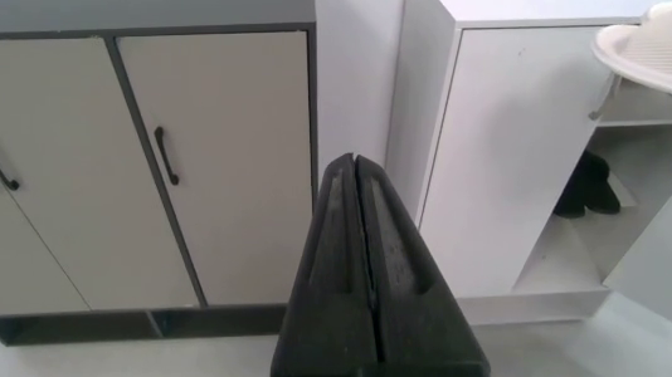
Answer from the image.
**Question:** I want to know how far the surface at x=68, y=165 is from the camera.
A. 49.9 cm
B. 73.7 cm
**Answer:** A. 49.9 cm

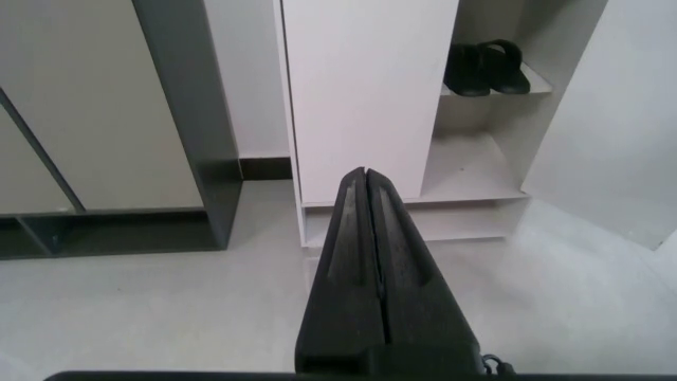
**Question:** I want to know how far the closed door at x=364, y=95 is from the camera.
A. 45.0 cm
B. 89.3 cm
C. 22.7 cm
**Answer:** A. 45.0 cm

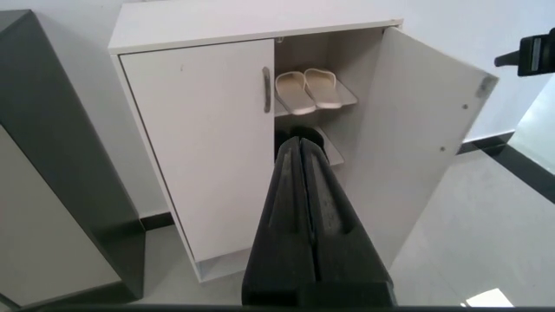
**Question:** I want to know how far the surface at x=499, y=144 is from the camera.
A. 127.4 cm
B. 487.1 cm
C. 249.1 cm
**Answer:** A. 127.4 cm

